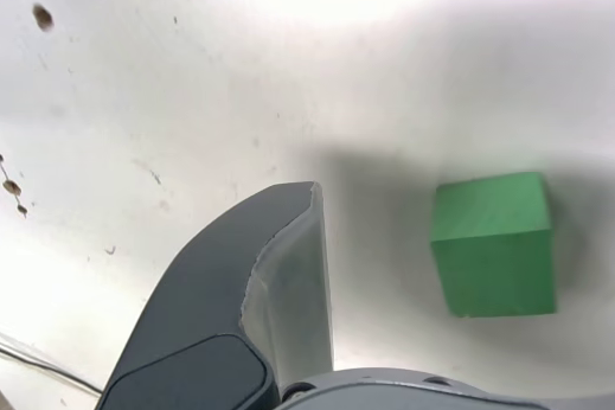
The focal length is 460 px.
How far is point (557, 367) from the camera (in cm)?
23.9
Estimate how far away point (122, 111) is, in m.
0.217
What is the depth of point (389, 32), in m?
0.164
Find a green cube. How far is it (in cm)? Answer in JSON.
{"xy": [494, 244], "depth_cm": 16.1}
